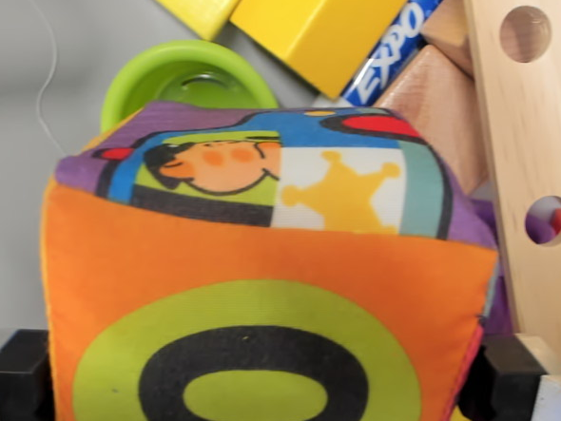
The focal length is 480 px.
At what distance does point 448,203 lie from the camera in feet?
0.270

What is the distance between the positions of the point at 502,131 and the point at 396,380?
7.8 cm

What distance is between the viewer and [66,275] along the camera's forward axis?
0.071 meters

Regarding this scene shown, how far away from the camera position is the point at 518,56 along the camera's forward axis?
13.4cm

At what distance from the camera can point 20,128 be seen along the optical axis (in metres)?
0.153

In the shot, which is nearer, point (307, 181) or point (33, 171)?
point (307, 181)

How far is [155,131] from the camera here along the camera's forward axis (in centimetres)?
8.4

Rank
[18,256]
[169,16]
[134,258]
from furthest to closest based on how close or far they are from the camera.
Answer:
[169,16], [18,256], [134,258]

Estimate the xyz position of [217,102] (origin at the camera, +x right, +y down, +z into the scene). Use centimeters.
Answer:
(-2.3, -3.9, 17.4)

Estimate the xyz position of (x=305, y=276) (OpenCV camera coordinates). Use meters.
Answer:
(0.004, 0.011, 0.078)

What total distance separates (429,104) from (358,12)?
0.125 ft

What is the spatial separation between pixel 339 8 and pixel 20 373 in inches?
4.80

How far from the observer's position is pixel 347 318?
82 mm

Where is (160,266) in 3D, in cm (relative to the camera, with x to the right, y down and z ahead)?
(-1.8, 0.8, 7.1)

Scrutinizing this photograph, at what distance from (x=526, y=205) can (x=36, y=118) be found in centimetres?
15.0

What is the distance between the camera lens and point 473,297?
0.269ft

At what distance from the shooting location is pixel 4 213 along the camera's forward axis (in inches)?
5.65

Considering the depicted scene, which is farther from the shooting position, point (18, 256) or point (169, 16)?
point (169, 16)

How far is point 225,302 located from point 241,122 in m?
0.036

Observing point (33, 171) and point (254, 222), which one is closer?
point (254, 222)

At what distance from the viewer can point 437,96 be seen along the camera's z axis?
160mm

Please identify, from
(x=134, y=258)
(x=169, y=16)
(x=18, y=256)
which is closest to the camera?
(x=134, y=258)
